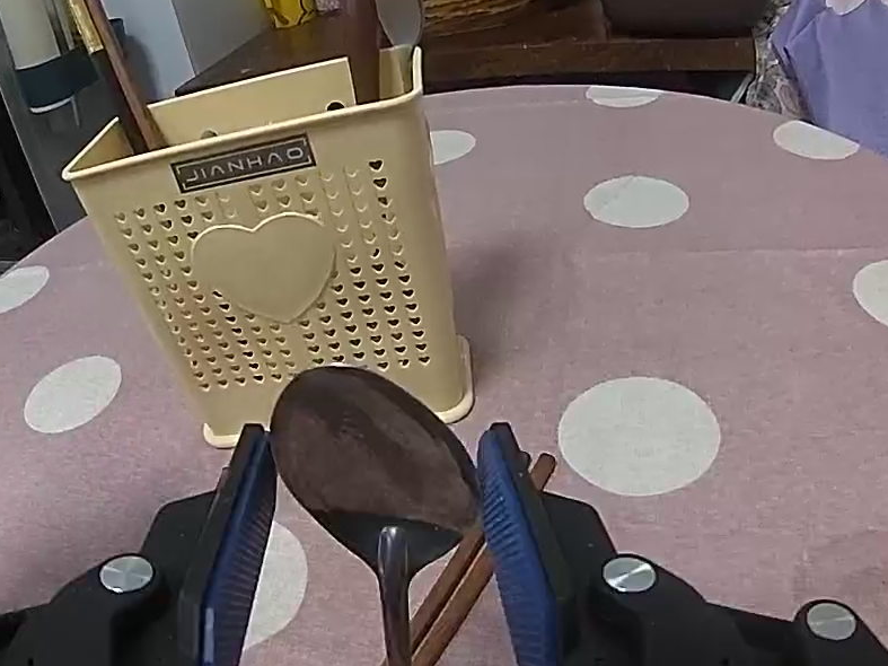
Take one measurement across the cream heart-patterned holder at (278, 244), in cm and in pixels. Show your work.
Physical span ≈ 13.0 cm
Edge pixels: (128, 283), (443, 231)
Apparent span = √((443 − 128)² + (283 − 231)²) = 319 px
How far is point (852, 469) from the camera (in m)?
0.23
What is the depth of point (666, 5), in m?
0.67
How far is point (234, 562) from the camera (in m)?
0.08
